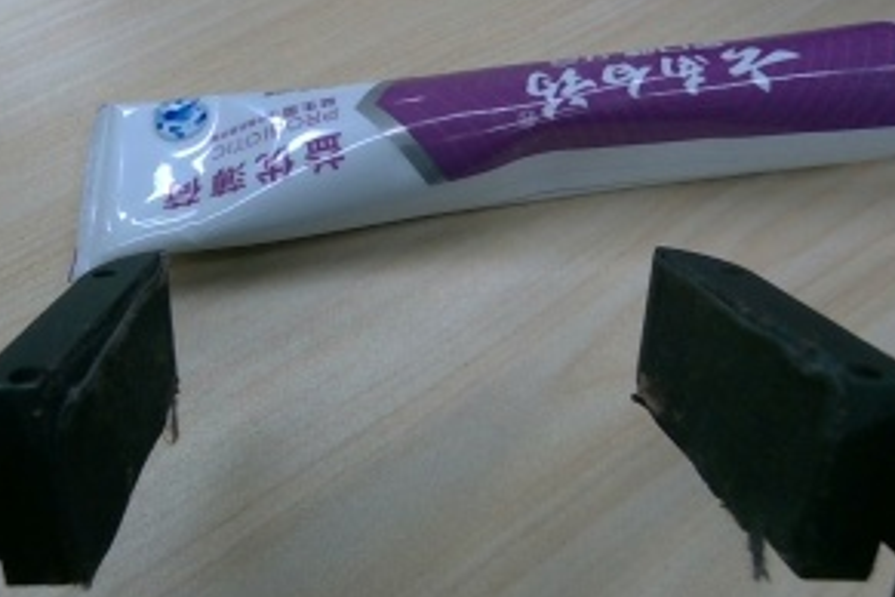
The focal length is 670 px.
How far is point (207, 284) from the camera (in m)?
0.14
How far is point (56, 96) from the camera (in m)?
0.17
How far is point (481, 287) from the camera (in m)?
0.14
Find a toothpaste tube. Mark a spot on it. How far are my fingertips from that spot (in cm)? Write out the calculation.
Where the fingertips would meet: pixel (413, 284), depth ~ 11.4 cm
Toothpaste tube: pixel (232, 170), depth ~ 14.0 cm
Forward = object depth - fingertip depth = 14.0 - 11.4 = 2.6 cm
Right of the fingertips ~ -3.6 cm
Down from the fingertips ~ -2.2 cm
Total distance = sqrt(forward**2 + right**2 + down**2) = sqrt(2.6**2 + (-3.6)**2 + (-2.2)**2) = 5.0 cm
